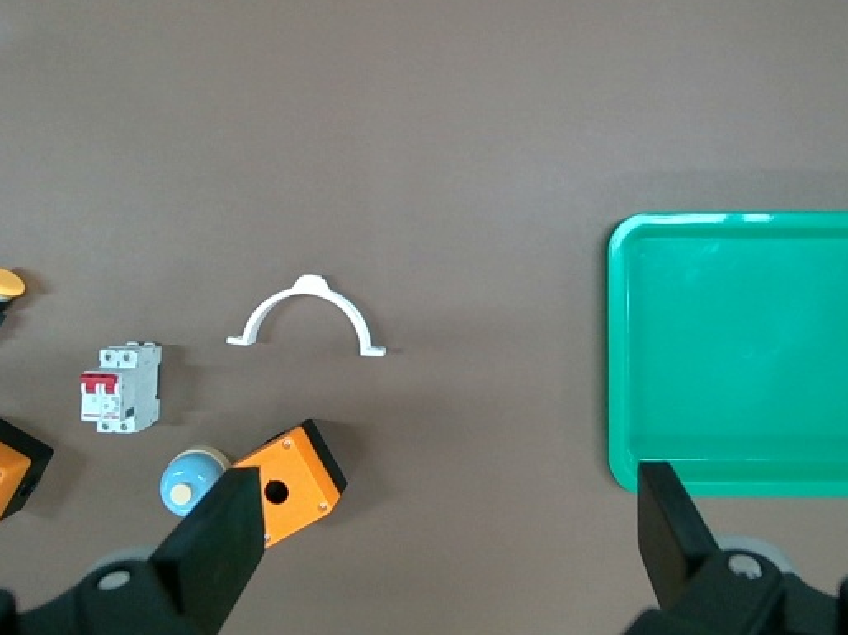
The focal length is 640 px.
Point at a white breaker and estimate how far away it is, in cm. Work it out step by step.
Location: (119, 393)
Edges: (121, 347), (121, 432)
Size in the image = 432 - 347 = 85 px
Physical size: about 7.8 cm
Depth = focal length * physical size / size in the image = 640 * 7.8 / 85 = 58.7 cm
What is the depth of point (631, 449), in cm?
61.7
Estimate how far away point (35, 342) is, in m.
0.64
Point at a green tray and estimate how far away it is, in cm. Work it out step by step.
Location: (791, 347)
Edges: (790, 213), (790, 493)
Size in the image = 493 - 213 = 280 px
Physical size: about 26.3 cm
Depth = focal length * physical size / size in the image = 640 * 26.3 / 280 = 60.1 cm
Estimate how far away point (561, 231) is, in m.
0.62
